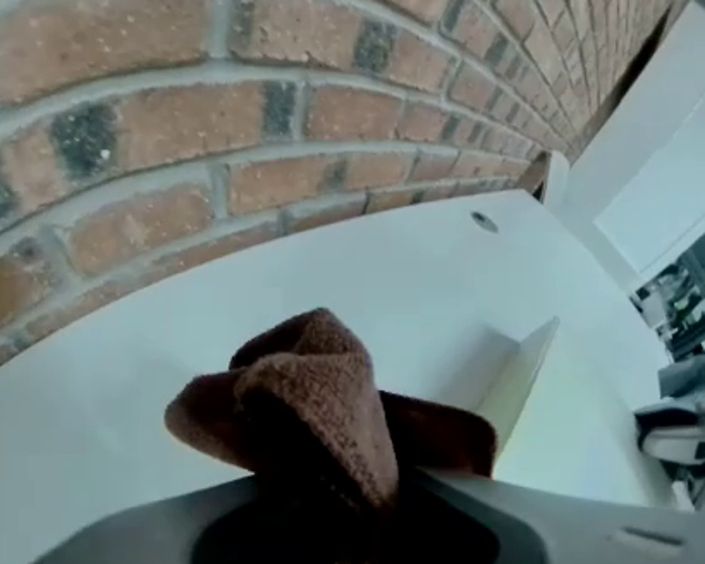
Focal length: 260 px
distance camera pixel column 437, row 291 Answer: 10.6 inches.
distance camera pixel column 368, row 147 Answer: 10.3 inches.
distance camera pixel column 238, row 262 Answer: 8.7 inches.
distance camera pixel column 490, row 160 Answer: 19.7 inches.
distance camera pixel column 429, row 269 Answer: 11.5 inches.
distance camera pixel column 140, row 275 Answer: 6.8 inches.
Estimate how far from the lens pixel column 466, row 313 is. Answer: 10.3 inches.
